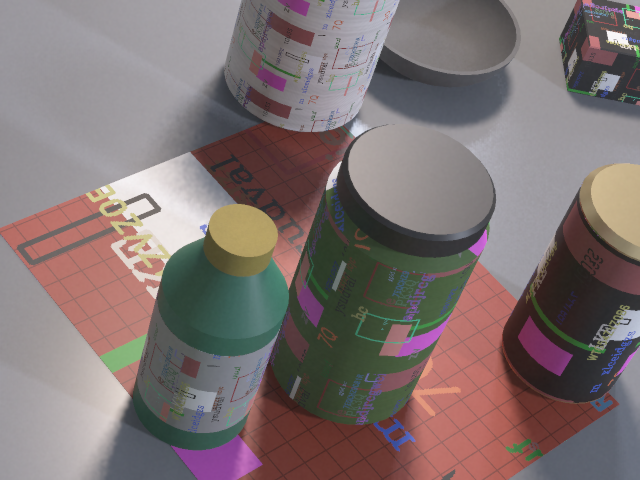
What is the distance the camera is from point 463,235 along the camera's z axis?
2.025 feet

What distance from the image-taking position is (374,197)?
2.026 feet

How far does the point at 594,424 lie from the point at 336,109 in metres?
0.233

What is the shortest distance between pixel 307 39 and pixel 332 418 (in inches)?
8.48

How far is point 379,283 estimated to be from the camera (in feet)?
2.066

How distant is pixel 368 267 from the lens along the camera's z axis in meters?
0.626

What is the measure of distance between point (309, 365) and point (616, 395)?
0.612 feet

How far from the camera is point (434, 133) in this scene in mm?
655

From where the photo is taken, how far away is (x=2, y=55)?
829 millimetres

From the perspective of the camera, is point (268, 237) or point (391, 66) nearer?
point (268, 237)

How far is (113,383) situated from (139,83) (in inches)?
8.56

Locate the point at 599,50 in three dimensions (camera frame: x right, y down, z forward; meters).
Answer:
(0.177, -0.120, 0.909)

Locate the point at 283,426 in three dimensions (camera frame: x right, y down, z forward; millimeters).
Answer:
(-18, 92, 704)

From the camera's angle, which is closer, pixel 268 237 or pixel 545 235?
pixel 268 237

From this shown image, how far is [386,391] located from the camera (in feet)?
2.266

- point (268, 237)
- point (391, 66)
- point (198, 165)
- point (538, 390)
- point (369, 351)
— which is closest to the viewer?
point (268, 237)

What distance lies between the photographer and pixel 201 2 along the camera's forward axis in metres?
0.905
